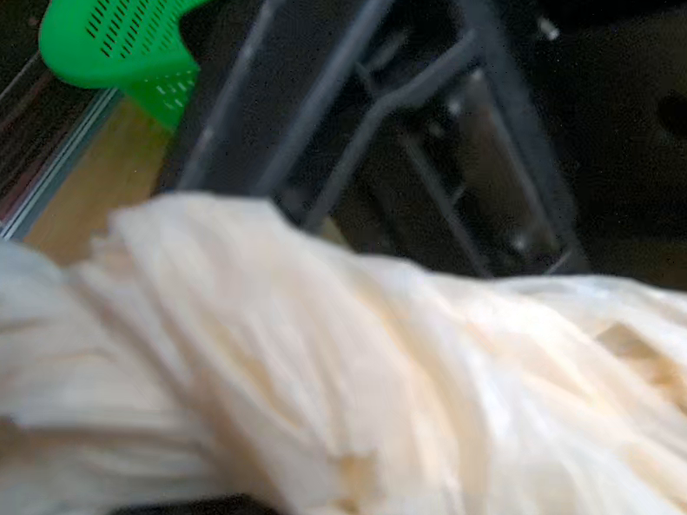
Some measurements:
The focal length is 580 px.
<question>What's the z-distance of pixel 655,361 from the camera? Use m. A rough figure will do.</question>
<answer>Roughly 0.07 meters.</answer>
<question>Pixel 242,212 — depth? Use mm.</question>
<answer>Pixel 242,212 sits about 68 millimeters away.</answer>
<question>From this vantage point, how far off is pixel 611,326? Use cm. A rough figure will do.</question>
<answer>Its depth is about 7 centimeters.</answer>
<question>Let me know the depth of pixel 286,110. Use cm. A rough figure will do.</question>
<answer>Its depth is about 7 centimeters.</answer>
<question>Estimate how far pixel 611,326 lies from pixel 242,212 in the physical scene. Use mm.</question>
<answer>Estimated: 46 millimeters.</answer>
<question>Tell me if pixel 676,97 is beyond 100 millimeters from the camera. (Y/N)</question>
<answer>N</answer>
